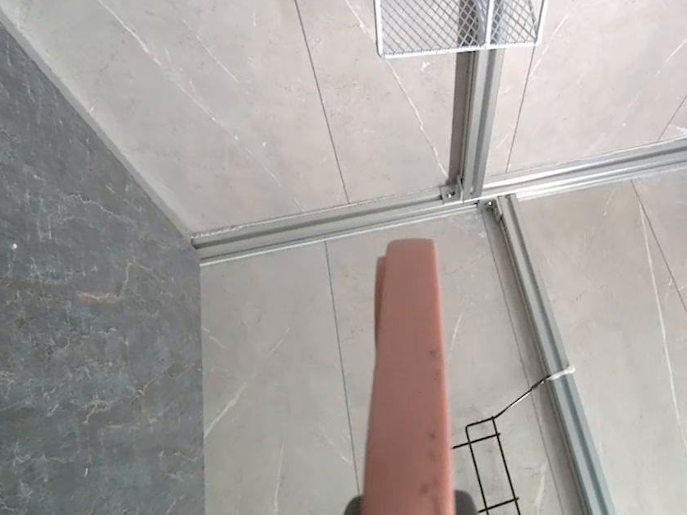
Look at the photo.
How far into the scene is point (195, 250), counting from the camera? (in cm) Somewhere near 82.2 centimeters.
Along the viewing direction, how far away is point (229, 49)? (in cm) Maybe 55.8 centimeters.
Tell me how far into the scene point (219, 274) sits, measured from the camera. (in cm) 88.1 centimeters.
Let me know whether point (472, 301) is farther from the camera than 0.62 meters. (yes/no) yes
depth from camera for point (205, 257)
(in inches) It's about 34.3 inches away.
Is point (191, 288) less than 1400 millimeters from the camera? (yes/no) yes
